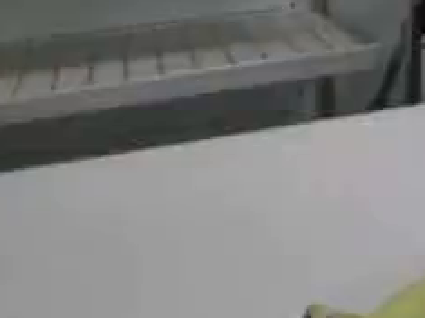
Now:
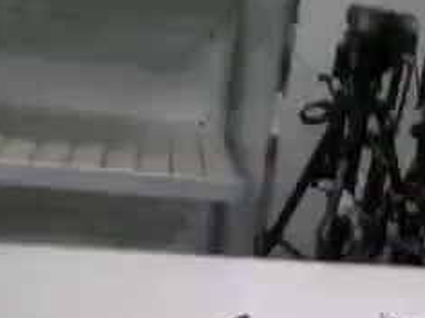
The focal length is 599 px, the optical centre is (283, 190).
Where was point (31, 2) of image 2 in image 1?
out of view
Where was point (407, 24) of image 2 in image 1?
out of view
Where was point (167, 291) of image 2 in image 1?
out of view
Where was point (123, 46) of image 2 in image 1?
out of view
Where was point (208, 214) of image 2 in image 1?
[317, 88]
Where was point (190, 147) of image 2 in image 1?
[298, 28]
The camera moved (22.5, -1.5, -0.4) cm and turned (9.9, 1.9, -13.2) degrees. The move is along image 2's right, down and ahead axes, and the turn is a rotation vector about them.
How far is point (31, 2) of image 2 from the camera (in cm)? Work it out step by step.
Match in image 1: out of view, so can't triangulate
Depth by eye: about 121.9 cm
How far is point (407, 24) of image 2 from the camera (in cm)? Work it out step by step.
Match in image 1: out of view, so can't triangulate
Depth by eye: about 104.6 cm
